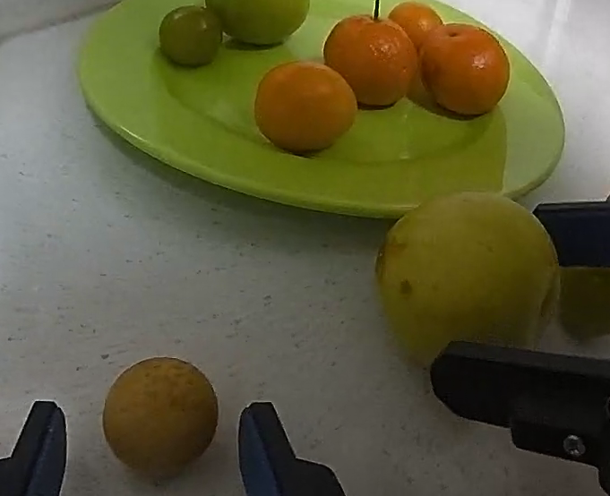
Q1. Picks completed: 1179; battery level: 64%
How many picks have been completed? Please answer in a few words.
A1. 1179 picks

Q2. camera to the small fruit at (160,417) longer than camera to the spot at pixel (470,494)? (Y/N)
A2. N

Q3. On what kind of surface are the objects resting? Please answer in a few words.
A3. A pale, speckled countertop

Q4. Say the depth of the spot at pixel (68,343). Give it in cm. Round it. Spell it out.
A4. fourteen centimetres

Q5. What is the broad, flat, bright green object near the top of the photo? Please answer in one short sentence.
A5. It is a plate.

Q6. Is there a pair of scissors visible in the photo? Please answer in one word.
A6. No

